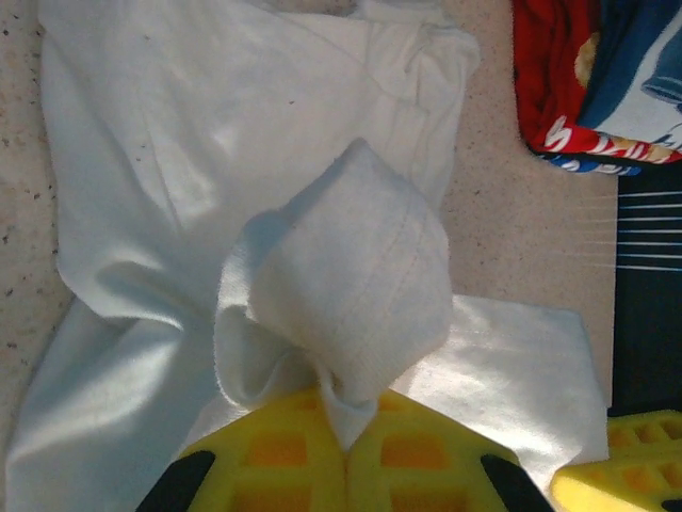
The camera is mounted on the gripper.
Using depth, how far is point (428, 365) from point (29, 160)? 17.1 centimeters
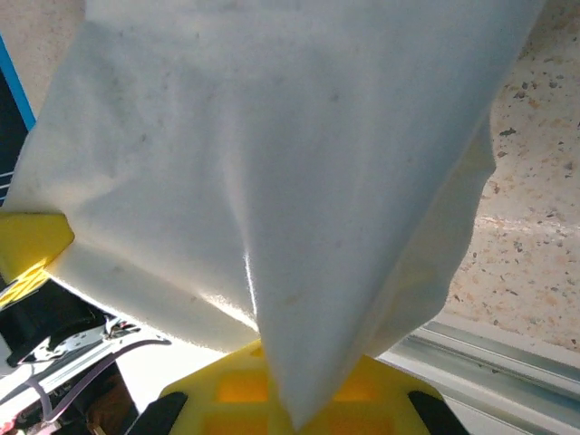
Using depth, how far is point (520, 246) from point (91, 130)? 23.1 centimeters
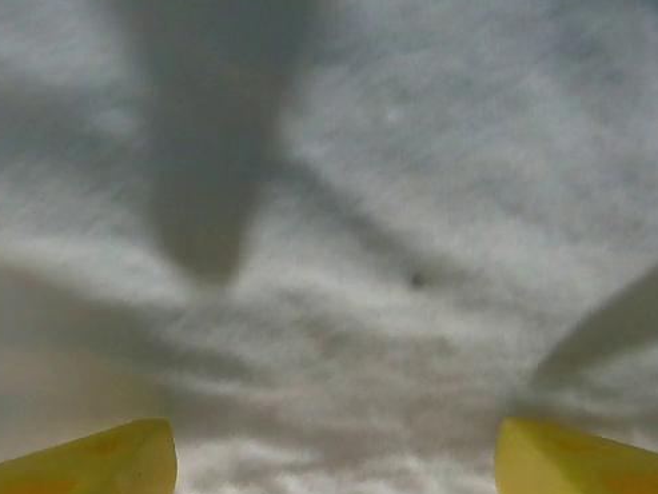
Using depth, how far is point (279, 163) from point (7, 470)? 5.8 centimeters
